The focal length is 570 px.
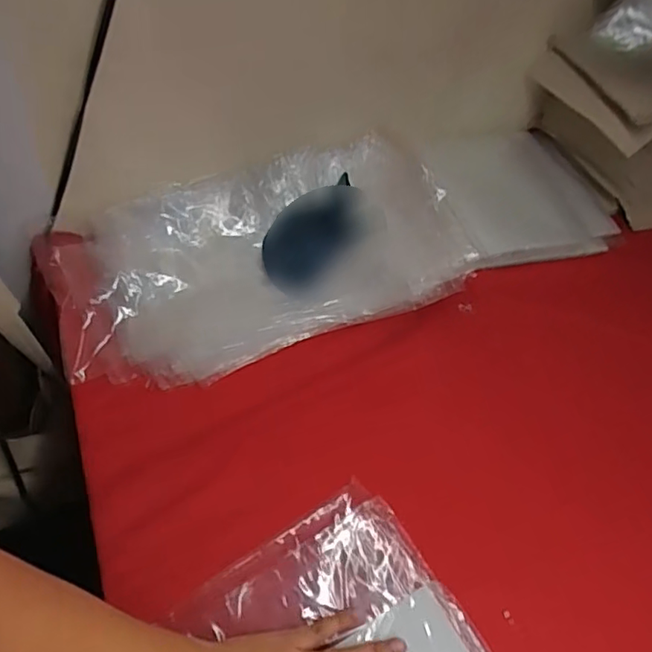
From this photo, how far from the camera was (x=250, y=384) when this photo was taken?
629mm

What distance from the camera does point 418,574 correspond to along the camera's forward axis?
1.710 feet

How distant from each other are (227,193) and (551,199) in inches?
22.31

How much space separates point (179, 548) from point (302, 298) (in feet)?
1.020

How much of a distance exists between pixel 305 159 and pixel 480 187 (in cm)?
36.4

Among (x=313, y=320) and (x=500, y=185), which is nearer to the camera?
(x=313, y=320)

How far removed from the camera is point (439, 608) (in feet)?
1.661

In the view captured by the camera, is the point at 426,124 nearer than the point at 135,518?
No

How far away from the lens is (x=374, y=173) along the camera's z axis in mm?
807

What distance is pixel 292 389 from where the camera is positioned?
618 millimetres

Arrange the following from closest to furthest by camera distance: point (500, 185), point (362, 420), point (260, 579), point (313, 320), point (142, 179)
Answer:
point (260, 579) < point (362, 420) < point (313, 320) < point (142, 179) < point (500, 185)

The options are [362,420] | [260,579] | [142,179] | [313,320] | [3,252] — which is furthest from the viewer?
[142,179]

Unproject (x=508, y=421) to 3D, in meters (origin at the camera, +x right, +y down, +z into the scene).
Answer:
(0.203, 0.106, 0.638)

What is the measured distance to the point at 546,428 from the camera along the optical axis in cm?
64.0

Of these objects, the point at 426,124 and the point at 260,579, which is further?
the point at 426,124

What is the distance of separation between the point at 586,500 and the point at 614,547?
0.050 meters

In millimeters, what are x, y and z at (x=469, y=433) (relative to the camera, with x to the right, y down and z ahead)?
(155, 116, 621)

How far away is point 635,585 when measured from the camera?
570mm

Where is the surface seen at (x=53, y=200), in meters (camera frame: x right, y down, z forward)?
(-0.341, -0.157, 0.718)

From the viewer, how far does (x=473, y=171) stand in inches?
39.09

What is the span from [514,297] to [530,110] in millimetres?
379

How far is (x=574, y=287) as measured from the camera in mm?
758

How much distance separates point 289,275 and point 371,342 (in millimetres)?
138
